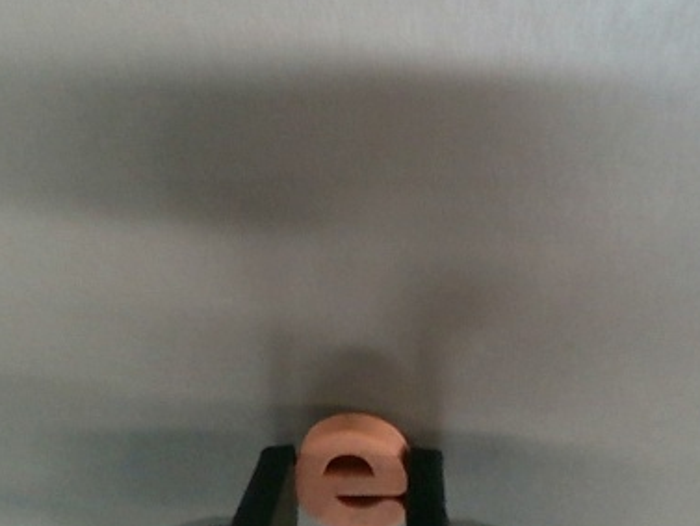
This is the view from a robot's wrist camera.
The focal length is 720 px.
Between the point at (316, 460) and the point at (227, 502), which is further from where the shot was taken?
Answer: The point at (227, 502).
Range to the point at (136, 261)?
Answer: Approximately 15.9 cm.
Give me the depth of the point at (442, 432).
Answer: Approximately 16.2 cm.
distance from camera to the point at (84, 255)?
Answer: Approximately 16.1 cm.
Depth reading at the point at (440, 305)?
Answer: Approximately 15.2 cm.
